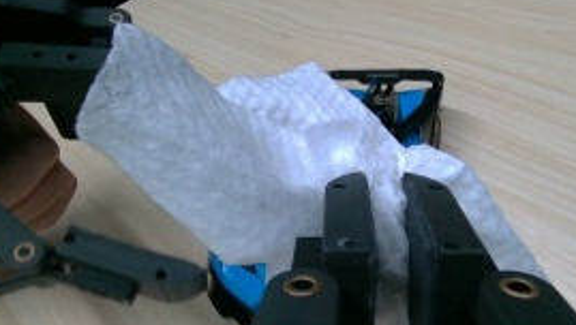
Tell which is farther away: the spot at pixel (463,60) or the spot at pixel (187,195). spot at pixel (463,60)
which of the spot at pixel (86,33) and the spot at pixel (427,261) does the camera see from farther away spot at pixel (86,33)
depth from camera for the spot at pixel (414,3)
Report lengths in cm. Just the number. 34.0
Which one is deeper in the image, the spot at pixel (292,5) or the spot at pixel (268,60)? spot at pixel (292,5)
